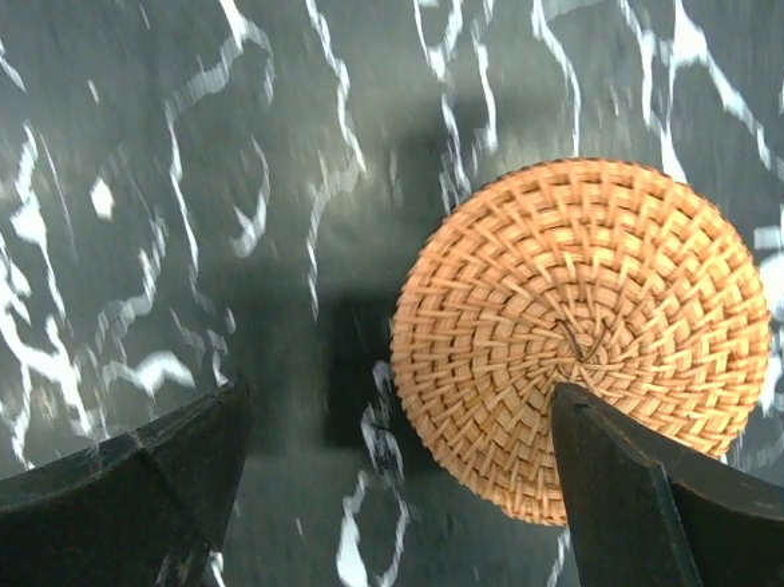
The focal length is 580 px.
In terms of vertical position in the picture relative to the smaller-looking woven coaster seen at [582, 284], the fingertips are further down.
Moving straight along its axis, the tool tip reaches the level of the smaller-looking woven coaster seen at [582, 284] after 0.5 inches.
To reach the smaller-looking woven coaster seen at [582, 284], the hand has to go right.
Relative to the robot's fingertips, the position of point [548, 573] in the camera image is lower.
